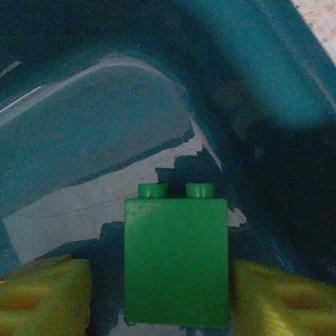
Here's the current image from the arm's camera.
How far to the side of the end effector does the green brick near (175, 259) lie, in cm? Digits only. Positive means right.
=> 0.5
